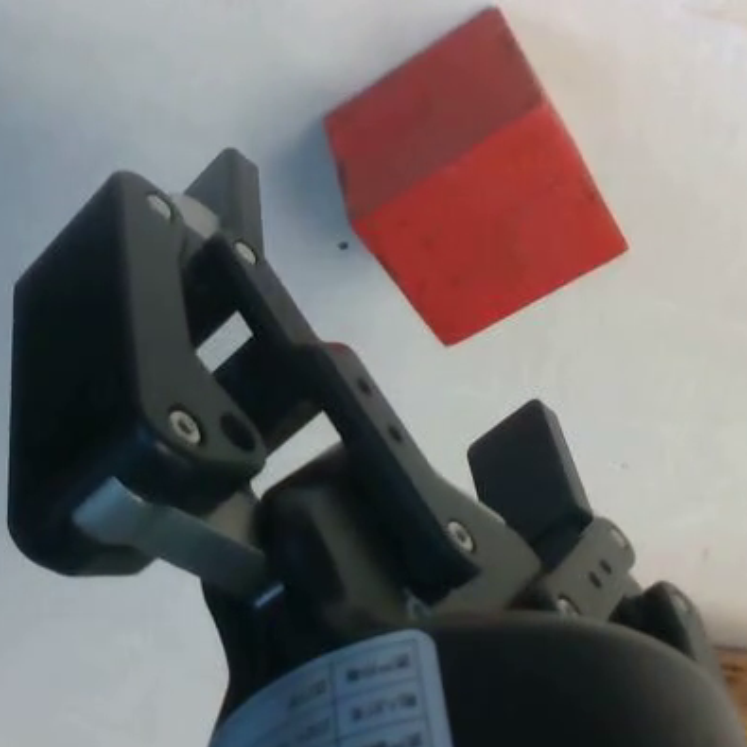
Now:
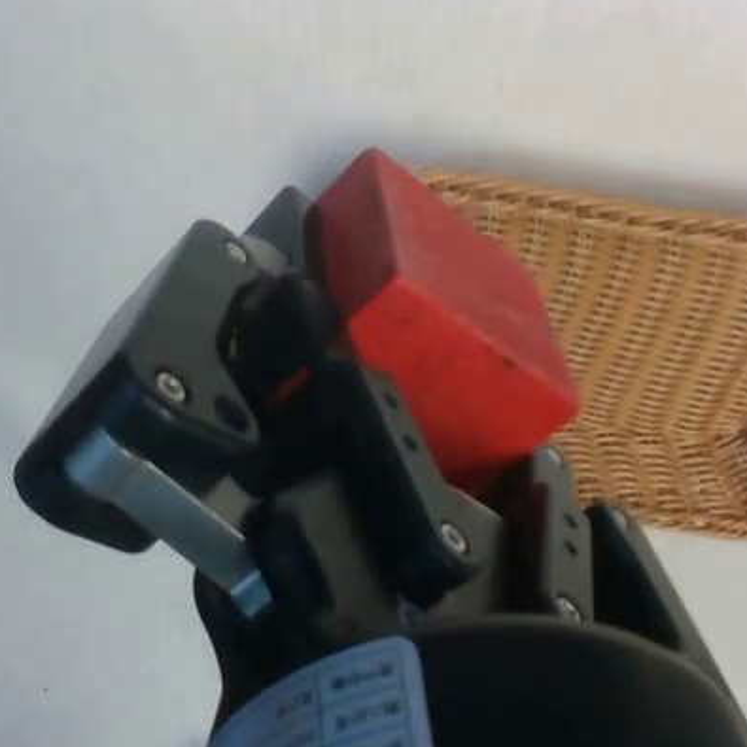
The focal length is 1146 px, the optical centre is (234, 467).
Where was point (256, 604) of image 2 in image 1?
moved
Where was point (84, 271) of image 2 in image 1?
[141, 706]
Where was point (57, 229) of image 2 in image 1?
[112, 668]
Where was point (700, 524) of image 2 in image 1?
out of view
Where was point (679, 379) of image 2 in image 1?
out of view
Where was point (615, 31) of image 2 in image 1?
out of view
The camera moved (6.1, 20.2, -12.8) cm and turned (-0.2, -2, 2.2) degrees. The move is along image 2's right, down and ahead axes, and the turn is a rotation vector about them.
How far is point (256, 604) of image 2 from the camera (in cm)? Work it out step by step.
In image 1: it moved, so can't triangulate
Depth by eye: about 14.4 cm
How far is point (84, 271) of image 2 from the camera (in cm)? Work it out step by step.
In image 1: (141, 706)
Lens distortion: small
Corrected for the turn = (141, 706) rotated by (0.2, 2, -2.2) degrees = (190, 704)
Disparity in y = 704 - 271 = 433 px
Pixels from centre = 704 - 467 = 237 px
Depth = (focal length * move down - pixels from centre * move ahead) / disparity = (1146 * 20.2 - 237 * (-12.8)) / 433 = (23149.2 - (-3033.6)) / 433 = 26182.8 / 433 = 60.5 cm
